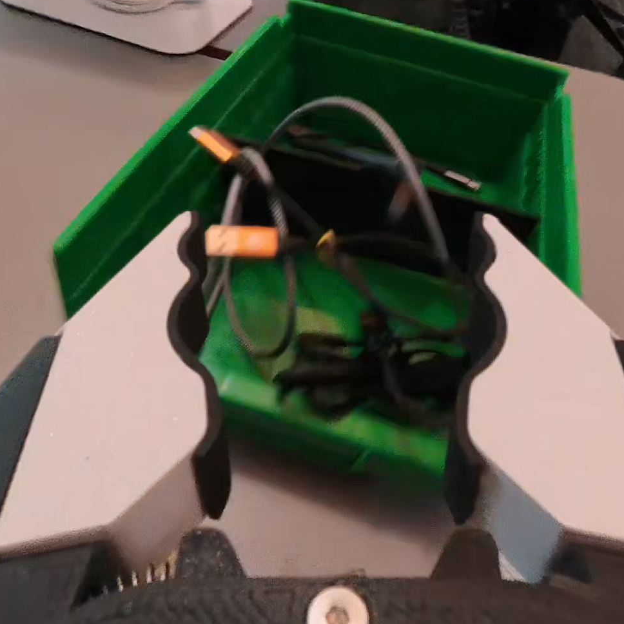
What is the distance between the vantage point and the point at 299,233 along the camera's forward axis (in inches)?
11.24

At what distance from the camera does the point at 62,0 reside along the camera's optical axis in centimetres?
52.0

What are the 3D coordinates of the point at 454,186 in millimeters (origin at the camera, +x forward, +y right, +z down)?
(411, 117, -105)

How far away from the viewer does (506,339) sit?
0.088 metres

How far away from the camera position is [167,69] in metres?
0.473

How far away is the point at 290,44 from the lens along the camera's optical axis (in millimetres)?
381

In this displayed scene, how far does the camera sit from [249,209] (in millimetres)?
309

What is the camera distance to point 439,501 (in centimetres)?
27.0

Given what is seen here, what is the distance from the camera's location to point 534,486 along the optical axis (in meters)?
0.067

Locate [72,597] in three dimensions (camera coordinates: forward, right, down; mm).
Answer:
(60, -25, 29)

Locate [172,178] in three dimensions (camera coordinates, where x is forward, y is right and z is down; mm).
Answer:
(276, -74, -73)

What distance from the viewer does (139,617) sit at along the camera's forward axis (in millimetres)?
54
